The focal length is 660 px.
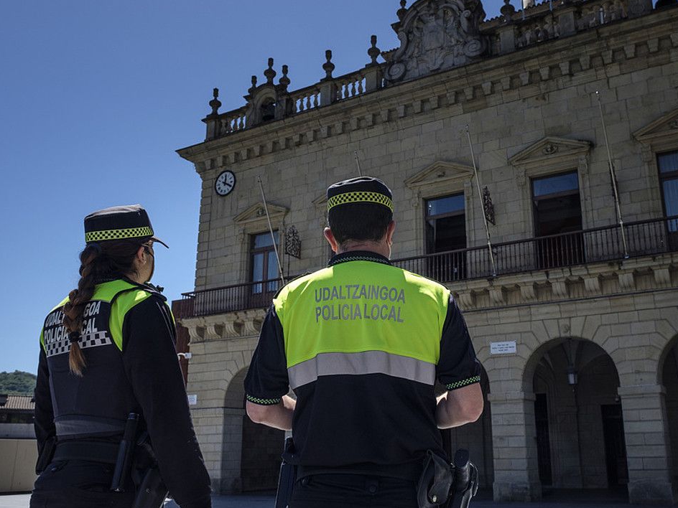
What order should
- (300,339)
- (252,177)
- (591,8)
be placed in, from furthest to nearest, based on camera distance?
1. (252,177)
2. (591,8)
3. (300,339)

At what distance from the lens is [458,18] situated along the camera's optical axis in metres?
19.6

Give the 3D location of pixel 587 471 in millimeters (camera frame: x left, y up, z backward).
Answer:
(-7292, -6377, -19084)

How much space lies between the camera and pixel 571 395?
1958 cm

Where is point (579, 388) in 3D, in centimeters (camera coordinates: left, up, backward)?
(-726, -408, -1966)

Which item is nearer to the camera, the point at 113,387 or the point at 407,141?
the point at 113,387

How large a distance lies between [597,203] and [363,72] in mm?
8792

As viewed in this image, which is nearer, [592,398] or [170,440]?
[170,440]

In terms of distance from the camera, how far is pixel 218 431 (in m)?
21.1

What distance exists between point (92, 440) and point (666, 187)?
15.9 meters

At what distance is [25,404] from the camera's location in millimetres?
39301

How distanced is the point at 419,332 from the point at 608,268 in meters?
14.1

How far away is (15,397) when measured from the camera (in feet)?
138

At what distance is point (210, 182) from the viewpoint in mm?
24390

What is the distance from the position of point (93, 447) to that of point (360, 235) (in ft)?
4.66

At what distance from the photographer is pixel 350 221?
2.73 metres

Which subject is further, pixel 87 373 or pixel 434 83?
pixel 434 83

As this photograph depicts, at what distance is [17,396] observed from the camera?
43.9 meters

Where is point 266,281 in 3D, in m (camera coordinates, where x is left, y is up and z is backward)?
(2.26, -0.86, -21.12)

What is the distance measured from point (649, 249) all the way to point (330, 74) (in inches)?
466

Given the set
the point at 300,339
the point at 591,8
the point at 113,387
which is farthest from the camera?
the point at 591,8

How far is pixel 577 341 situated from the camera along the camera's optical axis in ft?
60.2

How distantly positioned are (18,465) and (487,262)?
1526cm
